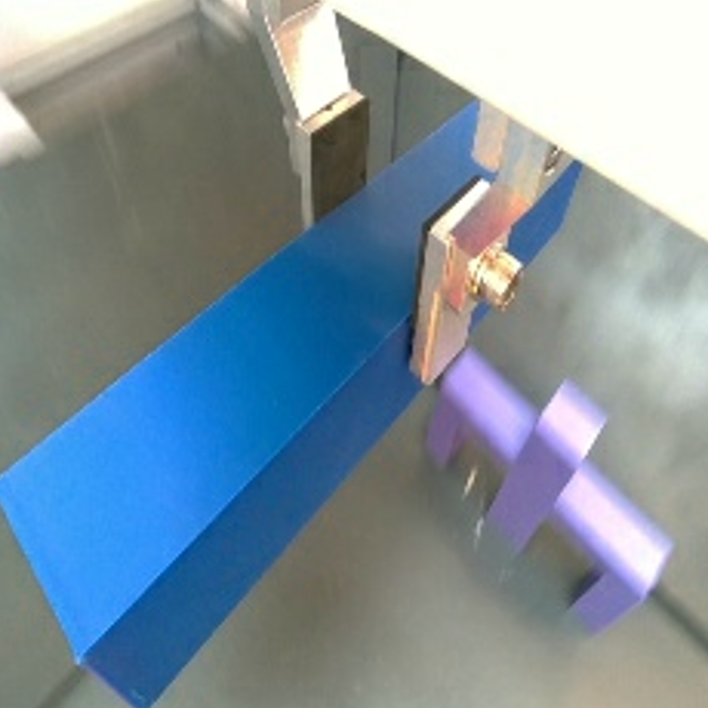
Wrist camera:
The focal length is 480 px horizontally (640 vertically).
Q: What does the blue bar measure lengthwise?
A: Approx. 18.7 cm.
